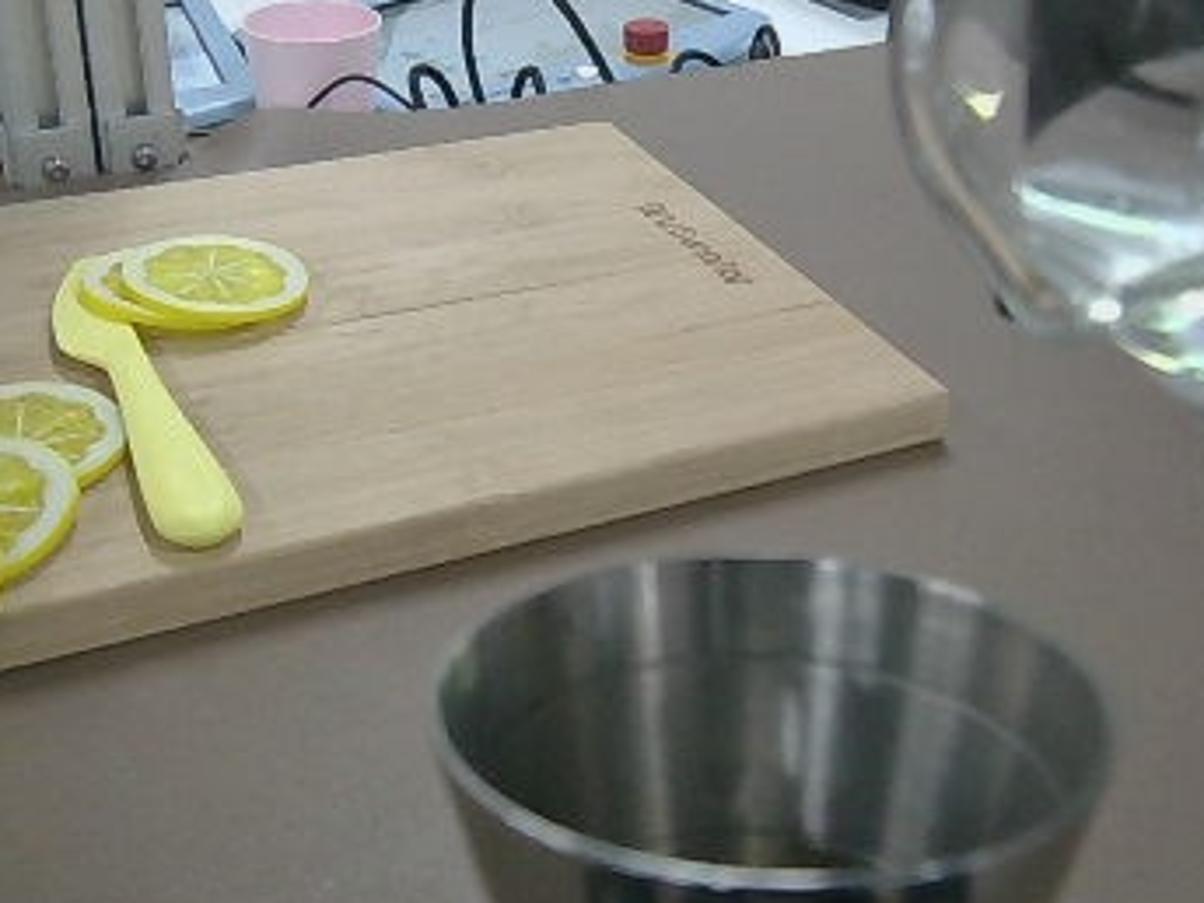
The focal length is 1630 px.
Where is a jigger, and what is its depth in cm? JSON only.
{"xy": [771, 796], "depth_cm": 13.1}
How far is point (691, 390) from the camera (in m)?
0.47
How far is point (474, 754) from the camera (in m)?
0.12
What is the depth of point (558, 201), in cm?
59.3
